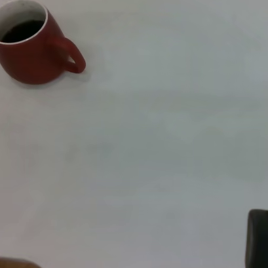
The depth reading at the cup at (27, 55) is 20.6 inches.
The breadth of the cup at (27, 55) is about 3.8 inches.
